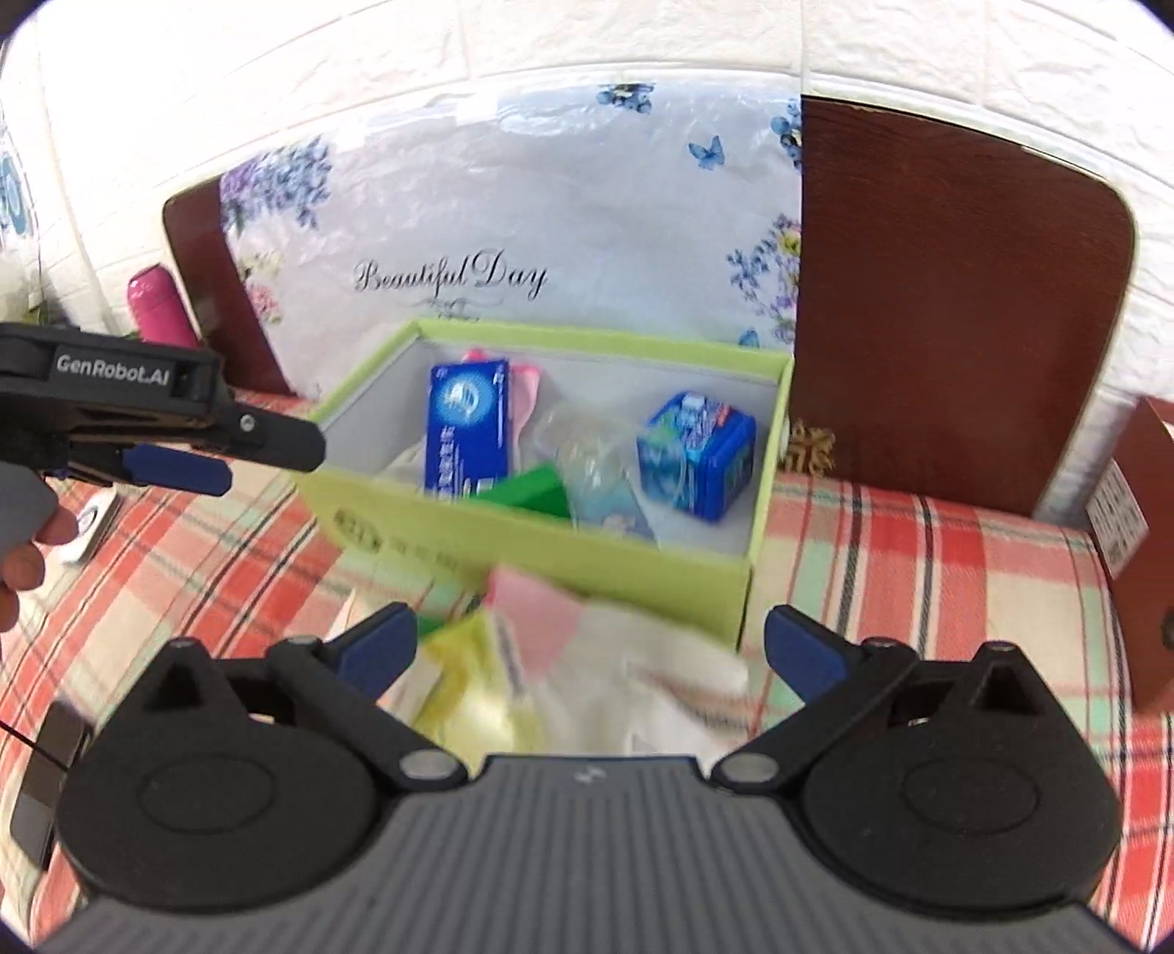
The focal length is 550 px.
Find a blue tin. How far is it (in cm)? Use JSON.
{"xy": [698, 463], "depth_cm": 29.2}
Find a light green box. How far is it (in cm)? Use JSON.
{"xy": [514, 544], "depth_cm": 24.6}
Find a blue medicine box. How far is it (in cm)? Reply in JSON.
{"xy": [467, 419], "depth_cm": 34.9}
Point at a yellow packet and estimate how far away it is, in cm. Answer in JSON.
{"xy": [478, 683], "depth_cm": 21.0}
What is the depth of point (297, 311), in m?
0.425
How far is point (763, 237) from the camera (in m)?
0.263
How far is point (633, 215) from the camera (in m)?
0.281
